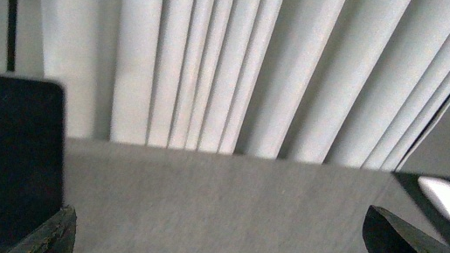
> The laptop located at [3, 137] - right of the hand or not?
no
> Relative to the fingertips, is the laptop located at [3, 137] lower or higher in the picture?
higher
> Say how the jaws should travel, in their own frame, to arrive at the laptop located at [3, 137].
left by 16.6 cm; down by 7.7 cm; forward by 18.2 cm
